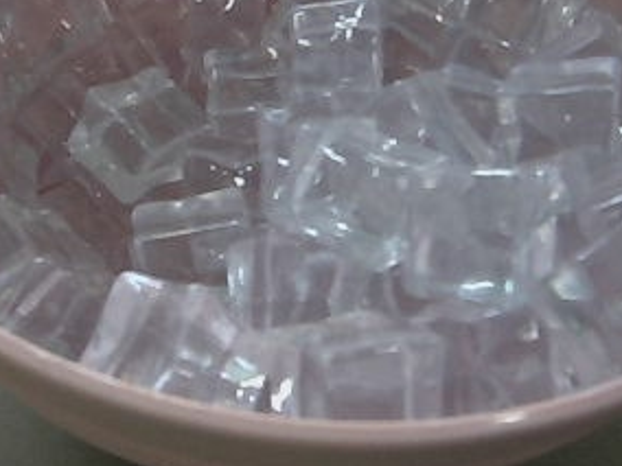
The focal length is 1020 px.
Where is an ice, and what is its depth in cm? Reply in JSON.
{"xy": [134, 127], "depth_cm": 23.3}
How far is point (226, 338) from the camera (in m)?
0.17
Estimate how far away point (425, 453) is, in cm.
13.9
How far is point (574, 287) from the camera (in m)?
0.17
